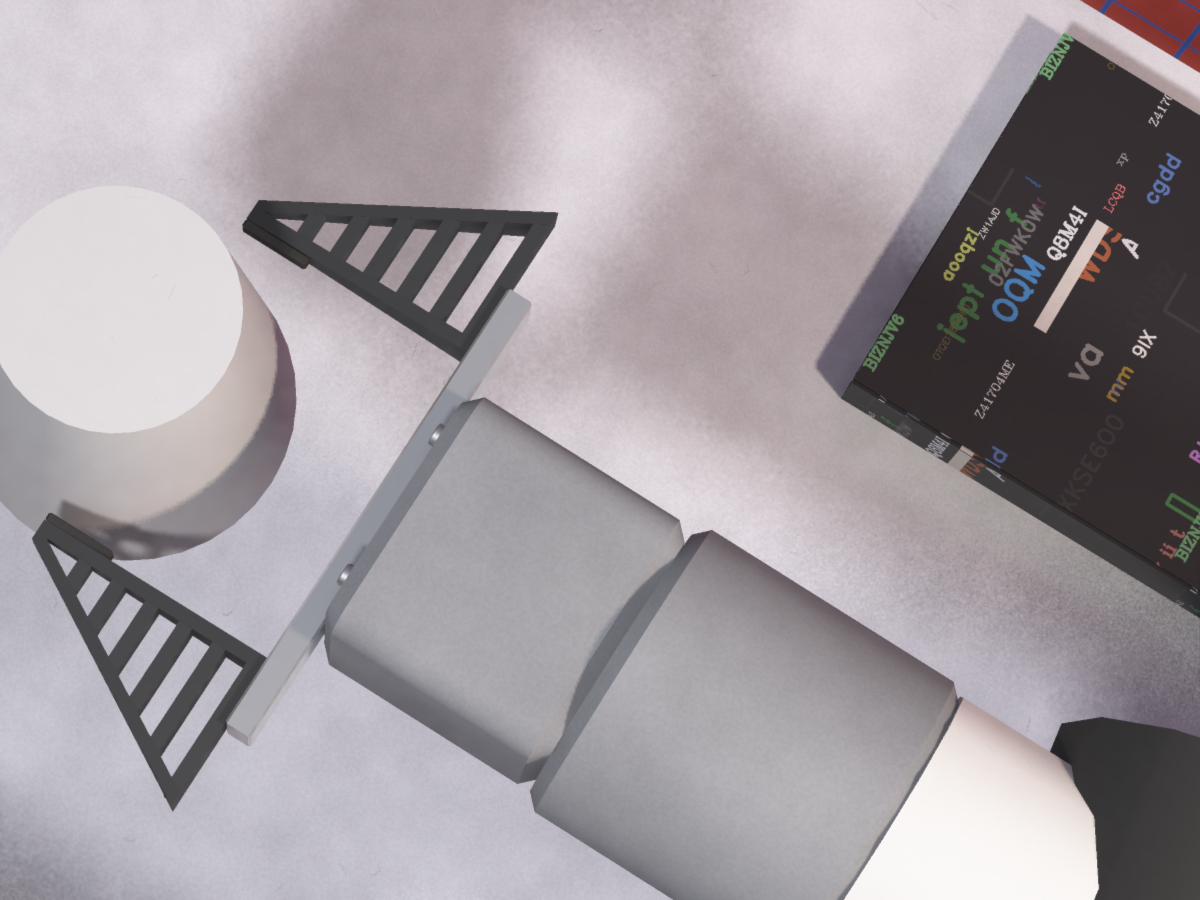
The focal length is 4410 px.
- Report the depth value at the cup at (136, 375). Say it as you would aloud.
- Eighty-six centimetres
- How far from the camera would you say the spot at (650, 891) is? Say it as you would aloud.
- One hundred twenty centimetres
- Please compare the spot at (1086, 861) and the spot at (876, 358) and say which is nearer to the camera.
- The spot at (1086, 861)
- Find the depth of the spot at (1134, 346). Say it as you would aloud.
- One hundred twenty-three centimetres
- Please tell me the depth of the spot at (1071, 228) as seen from the camera. Say it as you would aloud.
- One hundred twenty-four centimetres
- What depth would a depth sensor at the camera report for the spot at (269, 650)? Say it as you would aloud.
- One hundred twenty-one centimetres
